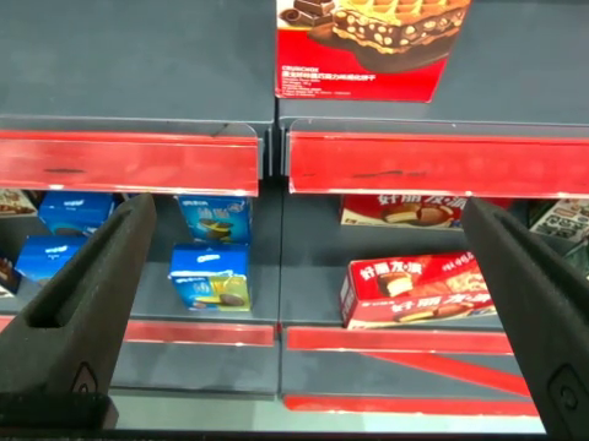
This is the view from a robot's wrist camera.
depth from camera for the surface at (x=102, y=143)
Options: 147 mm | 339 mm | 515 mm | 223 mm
223 mm

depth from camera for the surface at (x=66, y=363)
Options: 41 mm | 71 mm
71 mm

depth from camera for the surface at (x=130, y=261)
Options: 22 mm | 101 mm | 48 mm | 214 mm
101 mm

